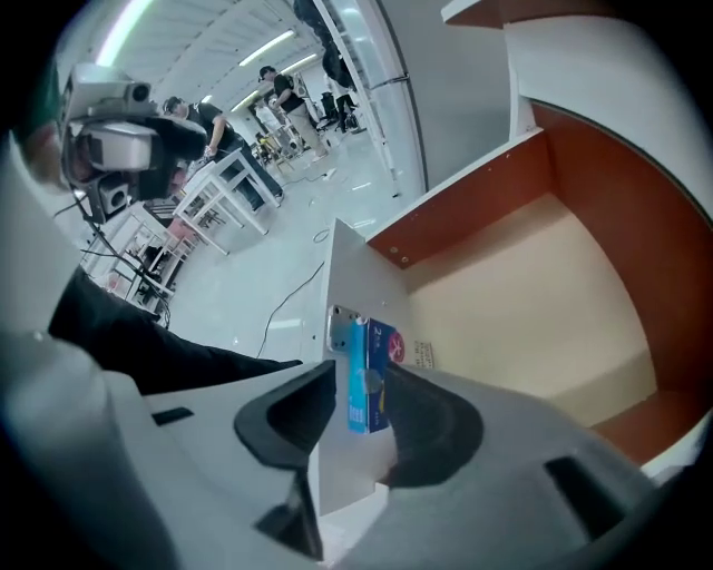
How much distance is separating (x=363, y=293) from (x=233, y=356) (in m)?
0.36

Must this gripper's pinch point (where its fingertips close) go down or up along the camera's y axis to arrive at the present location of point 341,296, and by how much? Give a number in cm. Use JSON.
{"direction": "up", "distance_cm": 3.7}

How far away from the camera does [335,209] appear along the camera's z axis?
1298 mm

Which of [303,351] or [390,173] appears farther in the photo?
[390,173]

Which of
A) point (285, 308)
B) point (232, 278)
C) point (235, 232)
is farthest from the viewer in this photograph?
point (235, 232)

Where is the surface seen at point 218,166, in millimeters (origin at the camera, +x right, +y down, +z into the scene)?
(-1313, -1068, 1117)

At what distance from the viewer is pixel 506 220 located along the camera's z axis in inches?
7.33

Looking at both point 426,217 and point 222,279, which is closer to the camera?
point 426,217

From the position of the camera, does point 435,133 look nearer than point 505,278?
No

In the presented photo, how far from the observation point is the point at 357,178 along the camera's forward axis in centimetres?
148.0

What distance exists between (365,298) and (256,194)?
8.340 ft

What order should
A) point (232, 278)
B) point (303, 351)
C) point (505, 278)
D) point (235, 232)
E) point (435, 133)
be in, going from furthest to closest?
point (235, 232), point (232, 278), point (303, 351), point (435, 133), point (505, 278)

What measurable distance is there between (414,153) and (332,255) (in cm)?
51.3

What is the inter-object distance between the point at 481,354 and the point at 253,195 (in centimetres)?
265.1

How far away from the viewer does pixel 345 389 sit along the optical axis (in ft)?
0.38

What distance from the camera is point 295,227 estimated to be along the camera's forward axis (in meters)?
1.38

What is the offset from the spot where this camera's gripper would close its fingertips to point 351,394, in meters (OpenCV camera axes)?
(0.002, 0.035, 0.006)

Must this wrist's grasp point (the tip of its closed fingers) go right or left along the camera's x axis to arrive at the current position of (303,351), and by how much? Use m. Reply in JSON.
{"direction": "left", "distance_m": 0.260}

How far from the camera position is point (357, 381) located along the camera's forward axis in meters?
0.12

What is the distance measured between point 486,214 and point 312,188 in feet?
6.38

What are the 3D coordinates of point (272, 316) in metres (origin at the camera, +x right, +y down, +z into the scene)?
(-0.527, 0.228, 0.946)

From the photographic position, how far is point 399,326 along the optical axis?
0.21m

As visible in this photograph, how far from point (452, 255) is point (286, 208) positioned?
1.90m

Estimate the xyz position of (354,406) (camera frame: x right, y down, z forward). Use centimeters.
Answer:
(-0.3, 9.4, 10.6)

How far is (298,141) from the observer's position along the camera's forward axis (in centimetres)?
294.4

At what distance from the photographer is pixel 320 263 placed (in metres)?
1.02

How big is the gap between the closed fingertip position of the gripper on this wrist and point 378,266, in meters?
0.15
